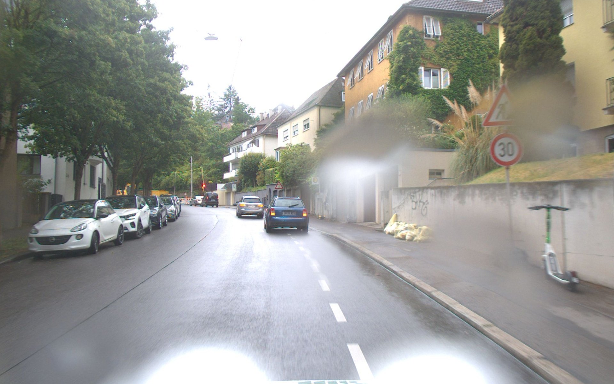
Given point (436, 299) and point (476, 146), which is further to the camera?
point (476, 146)

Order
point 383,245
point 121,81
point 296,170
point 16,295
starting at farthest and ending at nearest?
point 296,170, point 121,81, point 383,245, point 16,295

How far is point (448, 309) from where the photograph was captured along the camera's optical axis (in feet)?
22.8

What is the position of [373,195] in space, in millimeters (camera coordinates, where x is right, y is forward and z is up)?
(3107, 26187, -318)

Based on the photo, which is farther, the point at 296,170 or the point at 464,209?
the point at 296,170

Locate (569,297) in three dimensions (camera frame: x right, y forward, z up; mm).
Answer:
(3478, 6976, -1394)

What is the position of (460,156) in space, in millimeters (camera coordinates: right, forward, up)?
(5475, 18982, 1152)

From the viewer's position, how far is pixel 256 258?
12.1 meters

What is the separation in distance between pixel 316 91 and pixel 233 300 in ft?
215

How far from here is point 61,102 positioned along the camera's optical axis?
18.8 m

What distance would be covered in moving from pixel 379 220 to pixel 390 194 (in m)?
3.48

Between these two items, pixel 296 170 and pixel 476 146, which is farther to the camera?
pixel 296 170

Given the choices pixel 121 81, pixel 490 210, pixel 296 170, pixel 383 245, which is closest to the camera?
pixel 490 210

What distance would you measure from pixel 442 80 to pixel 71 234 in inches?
1043

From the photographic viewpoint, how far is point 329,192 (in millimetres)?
33026

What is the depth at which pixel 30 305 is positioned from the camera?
23.8 ft

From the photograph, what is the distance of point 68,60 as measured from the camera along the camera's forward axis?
16.1 meters

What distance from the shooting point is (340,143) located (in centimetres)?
2807

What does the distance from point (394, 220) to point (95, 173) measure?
27598 mm

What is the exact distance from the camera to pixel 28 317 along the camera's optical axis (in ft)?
21.4

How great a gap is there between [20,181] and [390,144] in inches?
736

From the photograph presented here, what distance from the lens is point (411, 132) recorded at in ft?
91.6

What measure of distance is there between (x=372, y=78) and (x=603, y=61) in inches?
887
